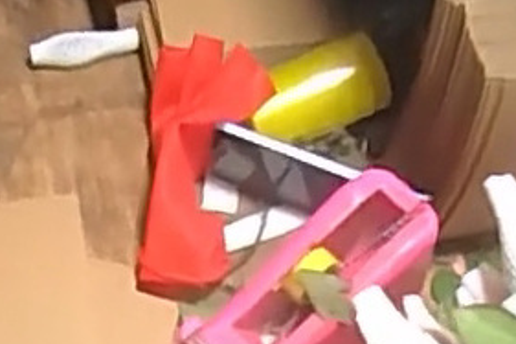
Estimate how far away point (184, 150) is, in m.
0.748
